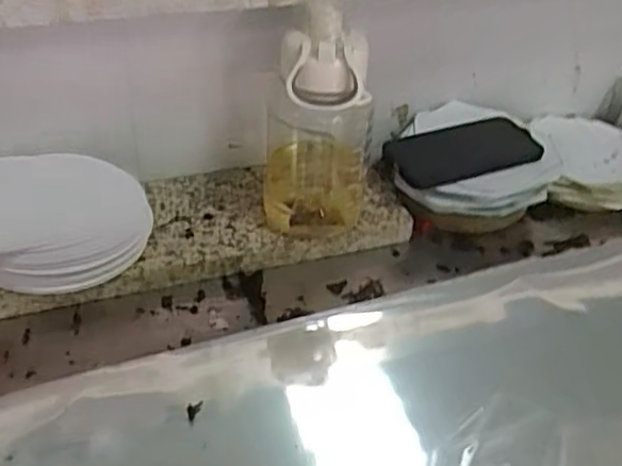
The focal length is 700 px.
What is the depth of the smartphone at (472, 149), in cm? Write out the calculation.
Edges: (390, 163), (530, 132)
Physical span parallel to the image plane ≈ 13.9 cm
Span in the image = sqrt((530 - 390)^2 + (163 - 132)^2) = 143 px
Distance = focal length * physical span / span in the image = 700 * 13.9 / 143 = 68.0 cm
